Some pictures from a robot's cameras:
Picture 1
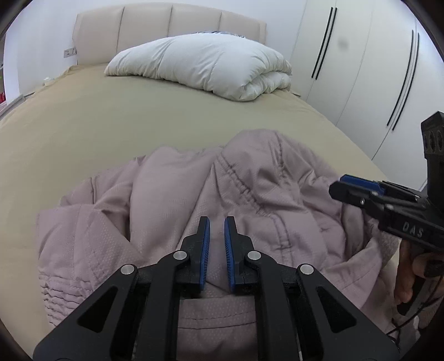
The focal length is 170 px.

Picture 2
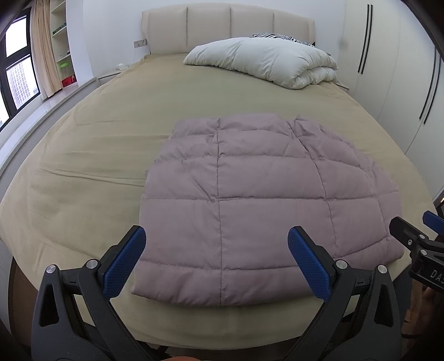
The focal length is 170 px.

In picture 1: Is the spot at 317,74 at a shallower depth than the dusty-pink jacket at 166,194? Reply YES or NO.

NO

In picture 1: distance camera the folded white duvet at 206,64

514mm

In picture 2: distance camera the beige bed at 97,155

344mm

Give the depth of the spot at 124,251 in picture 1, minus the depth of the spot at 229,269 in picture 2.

-61mm

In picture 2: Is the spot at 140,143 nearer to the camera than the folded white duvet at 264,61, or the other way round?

the spot at 140,143

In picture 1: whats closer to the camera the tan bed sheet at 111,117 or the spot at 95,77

the tan bed sheet at 111,117

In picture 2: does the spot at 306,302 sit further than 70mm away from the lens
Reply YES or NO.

YES

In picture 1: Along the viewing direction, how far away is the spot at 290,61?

1622mm

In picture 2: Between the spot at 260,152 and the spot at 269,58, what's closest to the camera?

the spot at 260,152

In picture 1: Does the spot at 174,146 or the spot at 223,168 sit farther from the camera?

the spot at 174,146

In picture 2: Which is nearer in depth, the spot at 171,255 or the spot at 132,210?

the spot at 171,255

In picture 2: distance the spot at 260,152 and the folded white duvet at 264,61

751mm

